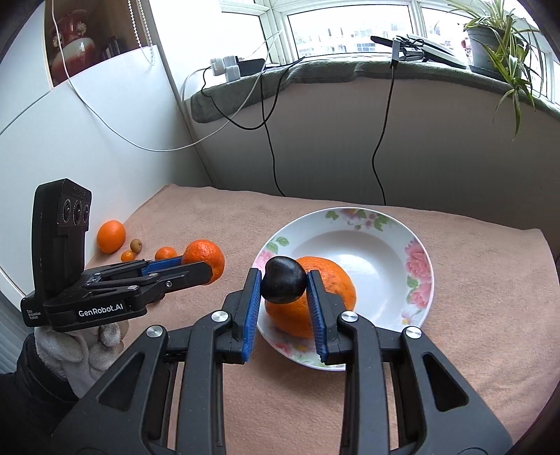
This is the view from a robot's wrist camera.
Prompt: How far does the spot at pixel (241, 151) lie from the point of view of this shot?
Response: ~50.4 centimetres

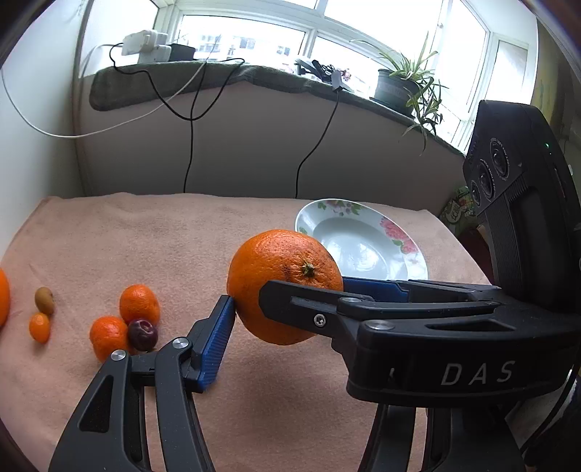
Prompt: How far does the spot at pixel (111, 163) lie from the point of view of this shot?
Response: ~32.6 centimetres

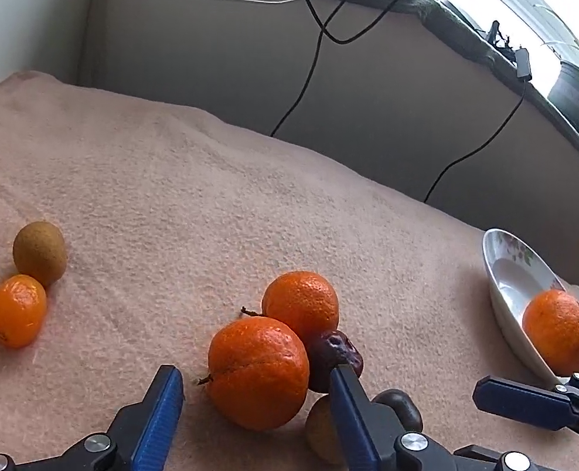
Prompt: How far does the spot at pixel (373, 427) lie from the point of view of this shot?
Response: ~8.0 centimetres

